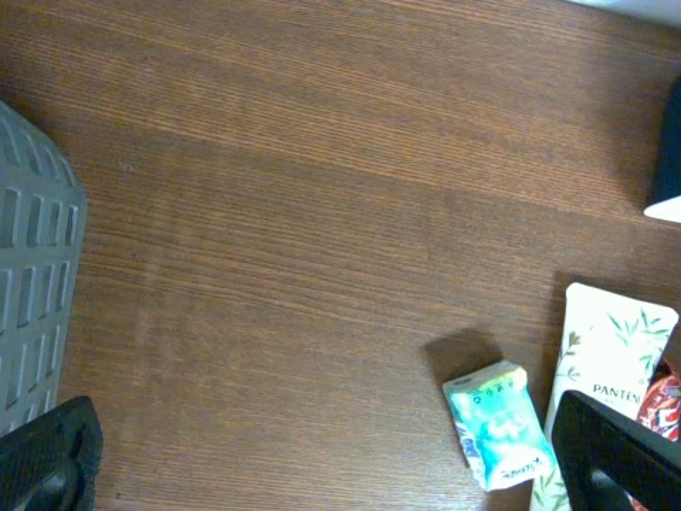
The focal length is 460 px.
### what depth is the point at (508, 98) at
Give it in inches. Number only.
13.2

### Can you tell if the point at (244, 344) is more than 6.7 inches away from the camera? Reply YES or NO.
YES

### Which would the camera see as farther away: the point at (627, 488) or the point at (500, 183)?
point at (500, 183)

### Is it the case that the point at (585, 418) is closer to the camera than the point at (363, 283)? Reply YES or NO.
YES

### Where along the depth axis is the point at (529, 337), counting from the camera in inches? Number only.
13.3

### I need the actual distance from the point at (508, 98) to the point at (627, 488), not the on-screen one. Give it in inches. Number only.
12.3

